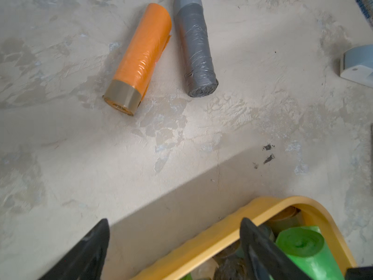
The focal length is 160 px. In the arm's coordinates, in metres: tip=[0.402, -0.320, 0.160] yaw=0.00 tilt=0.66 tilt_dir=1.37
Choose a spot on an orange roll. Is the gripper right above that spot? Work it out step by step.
Orange roll: at (143, 55)
Going straight down, the gripper lands at: (161, 189)
Offset right in the picture ≈ -0.029 m
Offset up in the picture ≈ 0.165 m
Picture right, in the arm's axes = (cos(yaw), sin(yaw)) = (cos(0.00), sin(0.00)) = (1.000, 0.000)
Picture up, in the arm's axes = (-sin(yaw), cos(yaw)) = (0.000, 1.000)
Move = offset right × picture right + offset up × picture up = -0.029 × (1.000, 0.000) + 0.165 × (0.000, 1.000) = (-0.029, 0.165) m
New position = tip + move = (0.402, -0.320) + (-0.029, 0.165) = (0.373, -0.155) m
Length of the move = √((-0.029)² + 0.165²) = 0.168 m
Lined up (within 0.02 m)? 0.168 ≥ 0.02, so no
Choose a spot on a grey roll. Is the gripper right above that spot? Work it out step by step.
Grey roll: at (197, 48)
Going straight down, the gripper lands at: (161, 189)
Offset right in the picture ≈ 0.044 m
Offset up in the picture ≈ 0.182 m
Picture right, in the arm's axes = (cos(yaw), sin(yaw)) = (cos(0.00), sin(0.00)) = (1.000, 0.000)
Picture up, in the arm's axes = (-sin(yaw), cos(yaw)) = (0.000, 1.000)
Move = offset right × picture right + offset up × picture up = 0.044 × (1.000, 0.000) + 0.182 × (0.000, 1.000) = (0.044, 0.182) m
New position = tip + move = (0.402, -0.320) + (0.044, 0.182) = (0.446, -0.138) m
Length of the move = √(0.044² + 0.182²) = 0.187 m
Lined up (within 0.02 m)? 0.187 ≥ 0.02, so no
